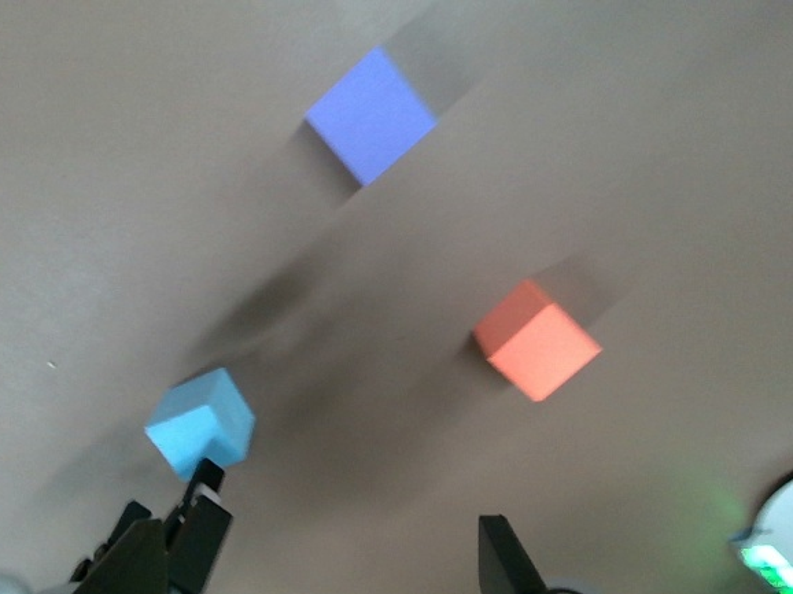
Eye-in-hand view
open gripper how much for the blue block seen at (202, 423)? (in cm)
The width across the blue block seen at (202, 423) works out to 8.2 cm.
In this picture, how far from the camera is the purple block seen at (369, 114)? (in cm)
Looking through the camera, the purple block seen at (369, 114) is about 32.7 cm away.
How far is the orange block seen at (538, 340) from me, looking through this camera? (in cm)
The distance from the camera to the orange block seen at (538, 340) comes out to 40.1 cm.
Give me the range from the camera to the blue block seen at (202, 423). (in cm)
The blue block seen at (202, 423) sits 40.0 cm from the camera.
